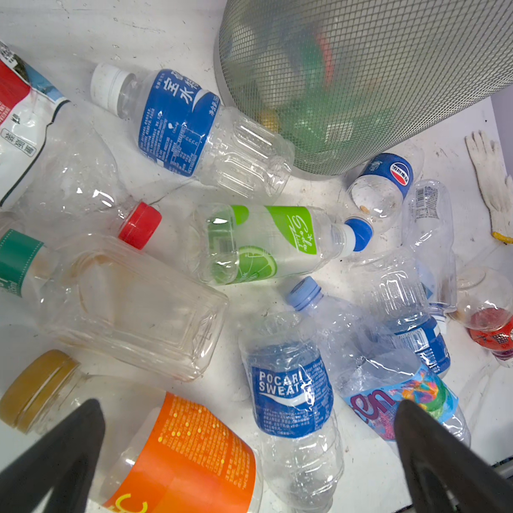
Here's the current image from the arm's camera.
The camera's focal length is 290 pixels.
### If the robot grabbed the orange-labelled bottle at (187, 454) when it meant to grab the crumpled Pocari Sweat bottle at (288, 400), did it err to the right or left?
A: left
B: right
A

### If the image were flipped top-to-bottom, would the orange-labelled bottle at (187, 454) lie to the right or left of the crumpled Pocari Sweat bottle at (288, 400)?
A: right
B: left
B

